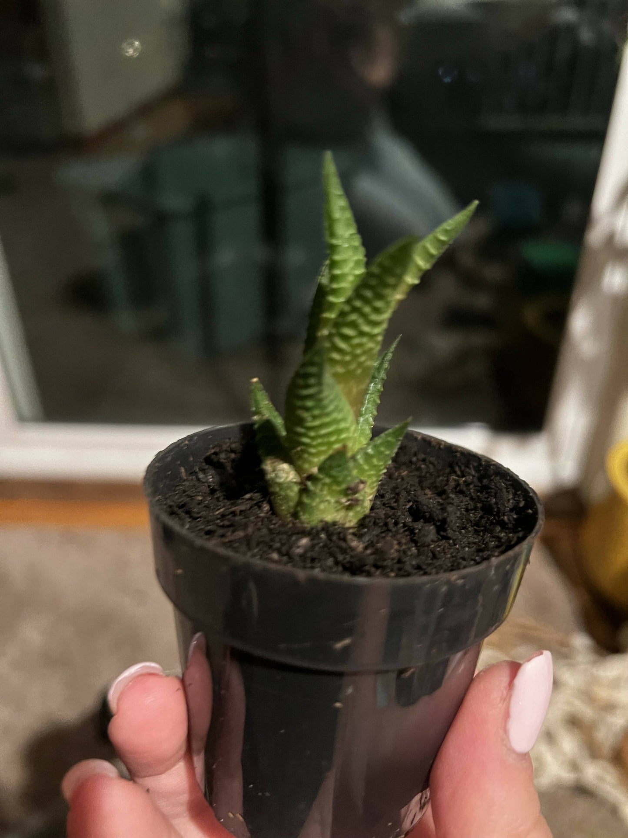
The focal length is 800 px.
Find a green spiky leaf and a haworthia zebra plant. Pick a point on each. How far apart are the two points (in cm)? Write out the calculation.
Green spiky leaf: pixel (382, 304), depth ≈ 11.1 cm
Haworthia zebra plant: pixel (342, 372), depth ≈ 12.1 cm
Difference across the image ≈ 1.0 cm
Depth difference = 12.1 − 11.1 = 1.0 cm
Straight-line distance = √(difference across the image² + depth difference²) = √(1.0² + 1.0²) = 1.4 cm
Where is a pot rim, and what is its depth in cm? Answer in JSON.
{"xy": [327, 573], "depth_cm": 11.3}
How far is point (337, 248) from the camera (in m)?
0.117
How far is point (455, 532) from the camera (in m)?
0.129
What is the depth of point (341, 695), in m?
0.120
